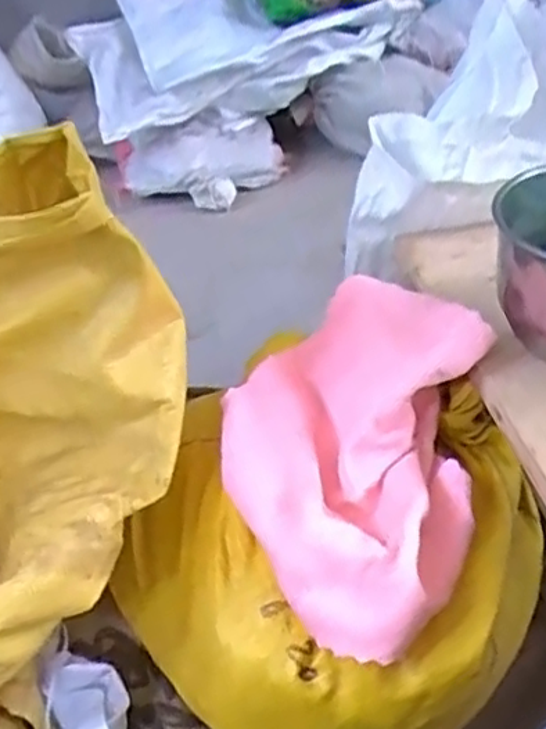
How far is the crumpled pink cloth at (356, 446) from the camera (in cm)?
52.0
